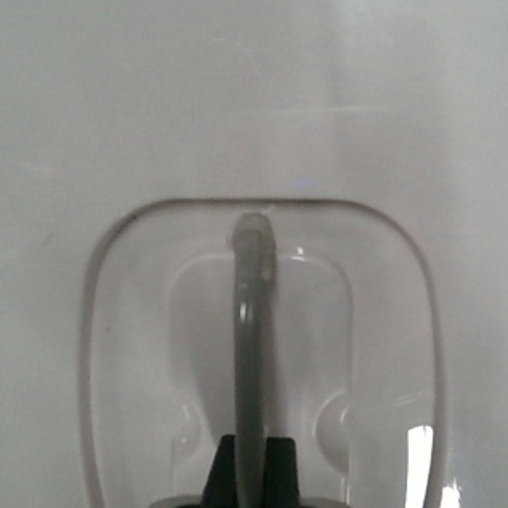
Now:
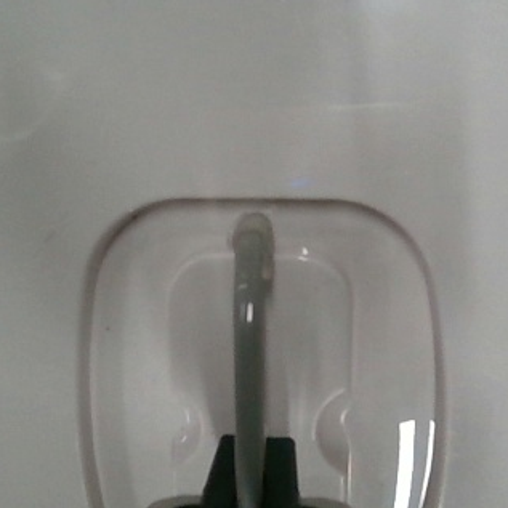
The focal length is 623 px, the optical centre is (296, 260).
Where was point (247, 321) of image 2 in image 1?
moved
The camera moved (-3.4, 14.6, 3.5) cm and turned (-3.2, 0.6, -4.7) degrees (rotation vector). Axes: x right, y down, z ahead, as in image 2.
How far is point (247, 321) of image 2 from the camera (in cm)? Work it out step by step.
Match in image 1: it moved, so can't triangulate
Depth by eye ≈ 15.9 cm
